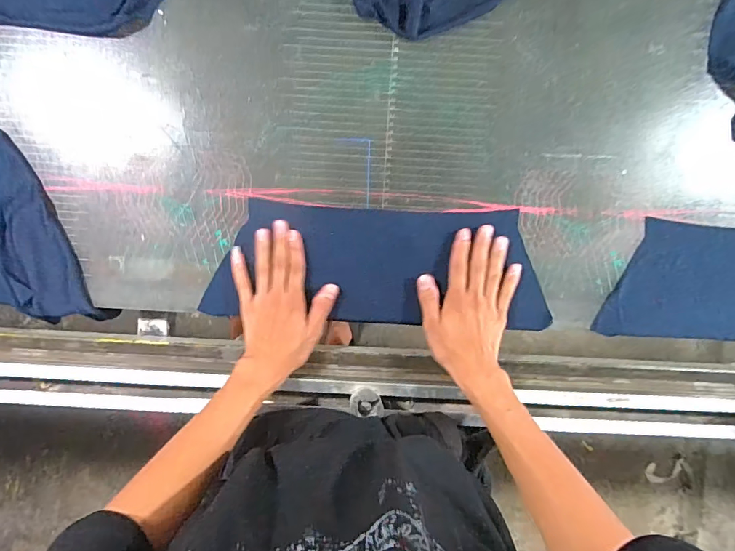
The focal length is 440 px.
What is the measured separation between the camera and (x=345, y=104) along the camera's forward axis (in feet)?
1.810

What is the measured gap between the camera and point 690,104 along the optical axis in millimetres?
582

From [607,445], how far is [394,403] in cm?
118.2

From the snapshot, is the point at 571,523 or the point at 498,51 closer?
the point at 571,523

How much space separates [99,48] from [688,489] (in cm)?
188.1

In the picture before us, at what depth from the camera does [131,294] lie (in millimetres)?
541

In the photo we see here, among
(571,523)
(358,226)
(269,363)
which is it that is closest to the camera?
(571,523)

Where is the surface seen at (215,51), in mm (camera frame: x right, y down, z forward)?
(-191, -279, 532)

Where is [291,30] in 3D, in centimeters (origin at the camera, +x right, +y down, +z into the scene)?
(-9.6, -30.6, 54.0)

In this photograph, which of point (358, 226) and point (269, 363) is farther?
point (358, 226)

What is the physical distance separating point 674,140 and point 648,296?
19.7 centimetres

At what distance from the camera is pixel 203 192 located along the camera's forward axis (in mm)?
541

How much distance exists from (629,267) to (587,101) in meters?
0.217

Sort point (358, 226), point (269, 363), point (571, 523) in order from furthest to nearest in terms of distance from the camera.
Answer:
point (358, 226)
point (269, 363)
point (571, 523)

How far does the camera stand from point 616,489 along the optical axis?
1.430 m

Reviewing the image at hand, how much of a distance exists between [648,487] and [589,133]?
1343 millimetres

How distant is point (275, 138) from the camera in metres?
0.545

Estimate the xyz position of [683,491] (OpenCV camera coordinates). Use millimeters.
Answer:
(977, 673, 1463)

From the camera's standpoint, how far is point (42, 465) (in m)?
1.347

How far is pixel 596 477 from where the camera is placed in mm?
1418

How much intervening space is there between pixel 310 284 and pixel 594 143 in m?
0.399

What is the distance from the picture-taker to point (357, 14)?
538 millimetres
